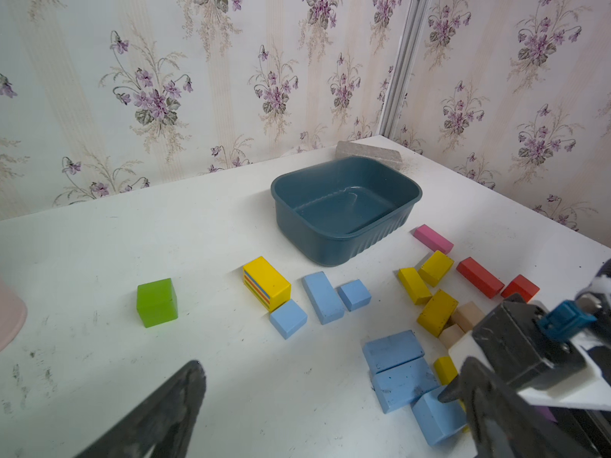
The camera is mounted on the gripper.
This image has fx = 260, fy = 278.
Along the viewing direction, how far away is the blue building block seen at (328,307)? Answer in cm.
29.9 cm
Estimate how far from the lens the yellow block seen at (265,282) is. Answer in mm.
294 mm
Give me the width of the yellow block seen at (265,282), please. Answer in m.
0.036 m
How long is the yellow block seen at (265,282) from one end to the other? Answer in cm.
6.2 cm
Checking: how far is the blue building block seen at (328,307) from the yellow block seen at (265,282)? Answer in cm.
7.8 cm
